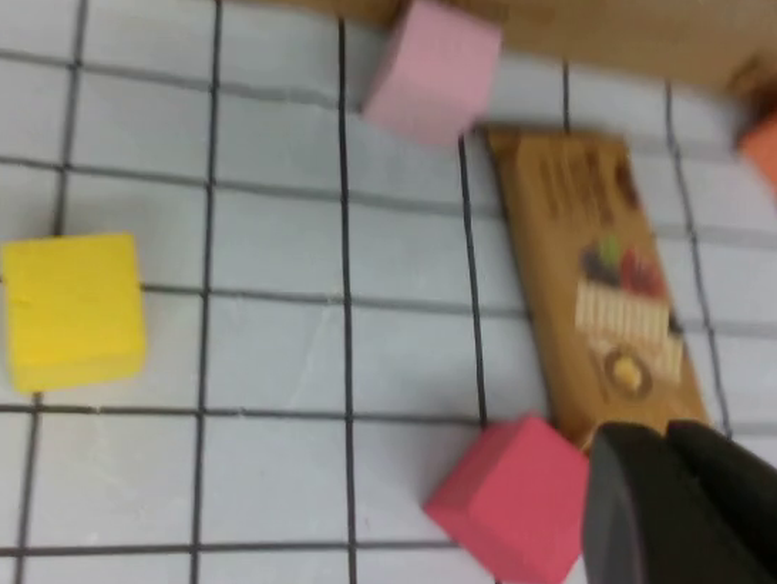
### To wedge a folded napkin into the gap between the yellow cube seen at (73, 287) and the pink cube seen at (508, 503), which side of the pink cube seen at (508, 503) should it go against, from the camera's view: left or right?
Left

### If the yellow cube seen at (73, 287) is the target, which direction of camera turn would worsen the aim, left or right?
Right

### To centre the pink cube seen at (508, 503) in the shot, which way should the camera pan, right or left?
Right

